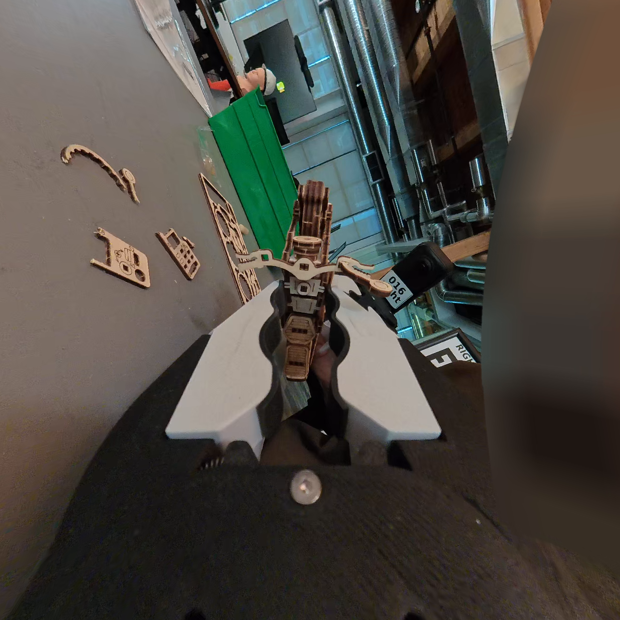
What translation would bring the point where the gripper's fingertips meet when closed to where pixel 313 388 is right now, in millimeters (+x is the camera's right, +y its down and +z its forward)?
(4, 118, 193)

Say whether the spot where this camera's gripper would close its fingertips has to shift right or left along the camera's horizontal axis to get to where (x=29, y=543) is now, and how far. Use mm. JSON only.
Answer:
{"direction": "left", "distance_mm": 73}

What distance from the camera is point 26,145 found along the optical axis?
10.6cm

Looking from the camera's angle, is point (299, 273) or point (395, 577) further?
point (299, 273)

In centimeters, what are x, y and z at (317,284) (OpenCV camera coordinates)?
(0.4, -1.3, 13.4)

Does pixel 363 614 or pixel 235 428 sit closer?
pixel 363 614

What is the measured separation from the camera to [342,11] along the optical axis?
447.4 cm

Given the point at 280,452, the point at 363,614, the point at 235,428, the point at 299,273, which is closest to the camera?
the point at 363,614

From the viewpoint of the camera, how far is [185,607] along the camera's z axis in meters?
0.037

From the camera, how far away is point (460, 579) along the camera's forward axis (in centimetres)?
4.0

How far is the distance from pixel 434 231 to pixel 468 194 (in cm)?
61.3

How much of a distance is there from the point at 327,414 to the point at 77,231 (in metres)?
0.309

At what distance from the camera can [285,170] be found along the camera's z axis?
0.447 m

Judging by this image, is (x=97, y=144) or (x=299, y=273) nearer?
(x=299, y=273)

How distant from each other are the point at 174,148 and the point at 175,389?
275 mm

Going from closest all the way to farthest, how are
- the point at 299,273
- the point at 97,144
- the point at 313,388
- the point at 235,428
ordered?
the point at 235,428 → the point at 299,273 → the point at 97,144 → the point at 313,388

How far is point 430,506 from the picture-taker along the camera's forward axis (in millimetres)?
48

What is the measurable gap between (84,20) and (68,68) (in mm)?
76

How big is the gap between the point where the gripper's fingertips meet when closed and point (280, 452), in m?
0.175

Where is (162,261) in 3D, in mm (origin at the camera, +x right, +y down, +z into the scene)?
(-97, -32, 171)

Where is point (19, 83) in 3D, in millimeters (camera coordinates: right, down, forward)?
(-126, -98, 113)

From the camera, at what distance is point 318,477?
5.2 centimetres

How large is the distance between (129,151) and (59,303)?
0.452 feet

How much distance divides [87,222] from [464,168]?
4.503m

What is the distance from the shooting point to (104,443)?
61 mm

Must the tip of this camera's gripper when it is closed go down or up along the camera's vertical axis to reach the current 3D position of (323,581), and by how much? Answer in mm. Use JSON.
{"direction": "down", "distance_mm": 56}

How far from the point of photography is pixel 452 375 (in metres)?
0.335
